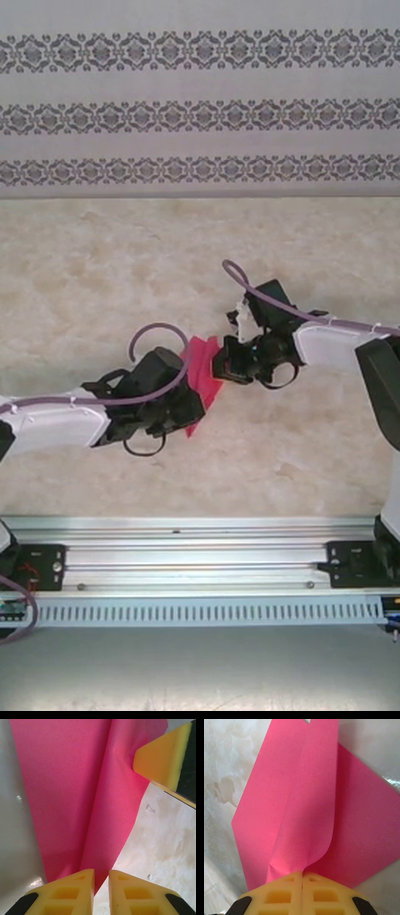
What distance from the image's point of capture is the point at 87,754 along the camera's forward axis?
106 mm

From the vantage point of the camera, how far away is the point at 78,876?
8.0 centimetres

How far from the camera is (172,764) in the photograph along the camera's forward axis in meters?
0.073

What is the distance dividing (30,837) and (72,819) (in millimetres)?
28

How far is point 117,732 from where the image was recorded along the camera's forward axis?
0.109 m

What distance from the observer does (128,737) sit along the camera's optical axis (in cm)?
11.5

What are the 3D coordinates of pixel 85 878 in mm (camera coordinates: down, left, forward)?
(30, 6, 77)

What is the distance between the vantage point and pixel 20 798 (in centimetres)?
9.0

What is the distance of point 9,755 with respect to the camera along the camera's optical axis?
0.275 feet

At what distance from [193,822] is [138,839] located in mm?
102

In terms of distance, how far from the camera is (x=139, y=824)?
0.476ft

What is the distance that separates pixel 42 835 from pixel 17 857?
0.019 m

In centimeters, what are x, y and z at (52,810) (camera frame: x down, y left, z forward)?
(-0.4, 2.8, 9.9)

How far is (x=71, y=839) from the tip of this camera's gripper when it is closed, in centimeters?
3.1

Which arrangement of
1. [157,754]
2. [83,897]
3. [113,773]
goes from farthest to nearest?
1. [113,773]
2. [157,754]
3. [83,897]

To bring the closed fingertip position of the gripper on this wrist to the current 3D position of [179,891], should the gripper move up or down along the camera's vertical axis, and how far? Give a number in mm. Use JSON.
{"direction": "down", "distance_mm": 62}

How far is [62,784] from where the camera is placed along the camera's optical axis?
100 mm

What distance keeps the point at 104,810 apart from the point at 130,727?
6.3 cm

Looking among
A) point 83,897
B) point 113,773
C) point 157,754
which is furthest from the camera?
point 113,773

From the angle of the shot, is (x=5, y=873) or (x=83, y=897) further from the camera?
(x=5, y=873)

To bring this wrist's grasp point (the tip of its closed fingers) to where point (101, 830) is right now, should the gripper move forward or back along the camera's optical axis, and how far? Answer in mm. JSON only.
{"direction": "forward", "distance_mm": 23}

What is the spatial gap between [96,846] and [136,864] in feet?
0.185

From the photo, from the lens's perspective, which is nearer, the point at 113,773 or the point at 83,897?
the point at 83,897

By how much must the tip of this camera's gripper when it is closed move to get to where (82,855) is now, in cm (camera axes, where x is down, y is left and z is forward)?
(-0.8, 1.4, 2.1)

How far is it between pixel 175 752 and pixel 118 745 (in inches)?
1.93

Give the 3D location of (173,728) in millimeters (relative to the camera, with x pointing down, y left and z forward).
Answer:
(-86, -73, 155)

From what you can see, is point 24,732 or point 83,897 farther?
point 24,732
